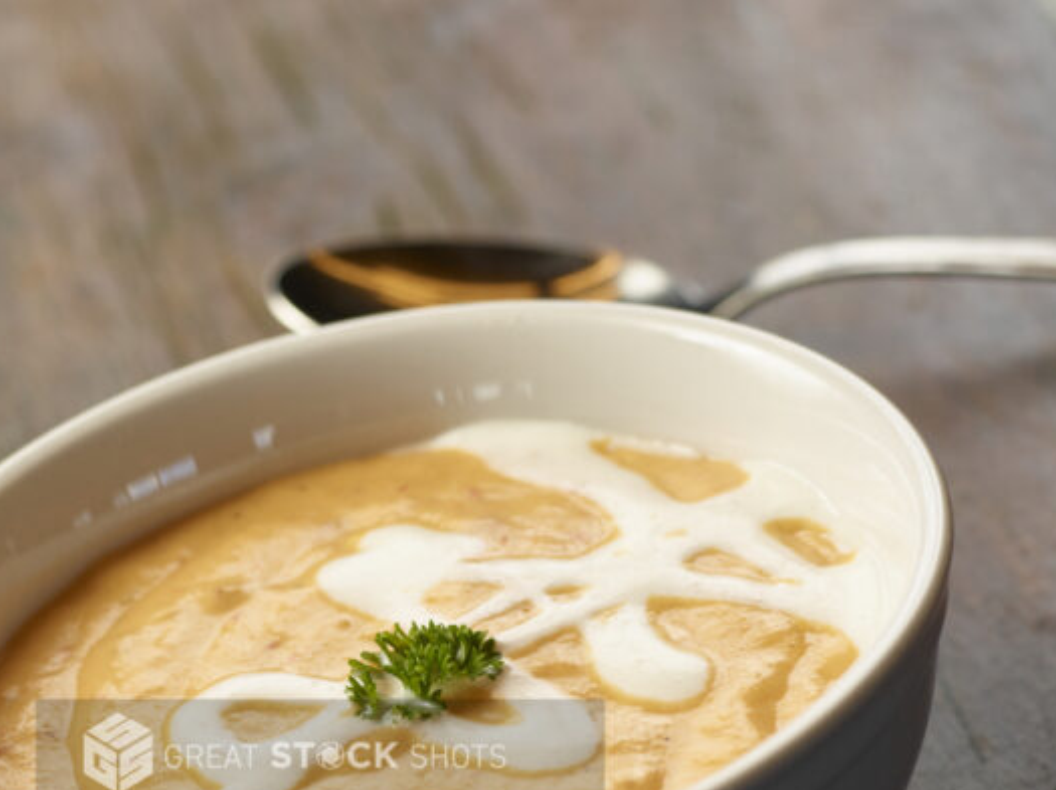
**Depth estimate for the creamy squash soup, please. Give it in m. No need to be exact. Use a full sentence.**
By my estimate, the creamy squash soup is 0.46 m from the camera.

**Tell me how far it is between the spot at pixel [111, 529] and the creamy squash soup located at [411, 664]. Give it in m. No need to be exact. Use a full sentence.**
distance from the spot at pixel [111, 529] to the creamy squash soup located at [411, 664] is roughly 0.07 m

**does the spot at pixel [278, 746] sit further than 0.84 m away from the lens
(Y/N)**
N

